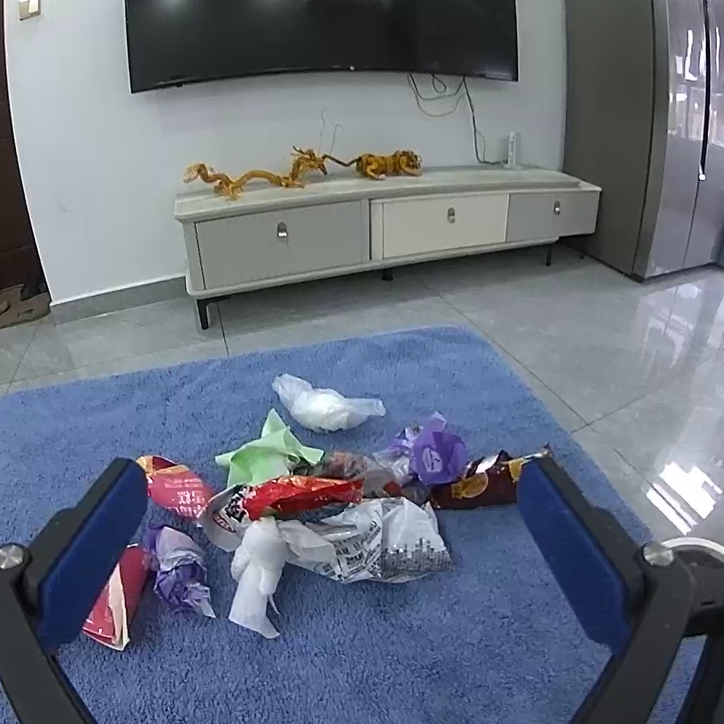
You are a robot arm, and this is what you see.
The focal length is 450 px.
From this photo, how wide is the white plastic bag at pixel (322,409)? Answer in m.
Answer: 0.036m
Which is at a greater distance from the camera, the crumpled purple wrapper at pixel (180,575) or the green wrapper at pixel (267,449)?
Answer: the green wrapper
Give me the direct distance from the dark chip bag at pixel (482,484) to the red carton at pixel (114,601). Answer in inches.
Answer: 9.8in
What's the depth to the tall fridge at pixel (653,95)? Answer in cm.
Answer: 130.9cm
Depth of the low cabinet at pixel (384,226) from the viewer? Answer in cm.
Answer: 153.1cm
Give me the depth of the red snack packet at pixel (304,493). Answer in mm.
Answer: 249mm
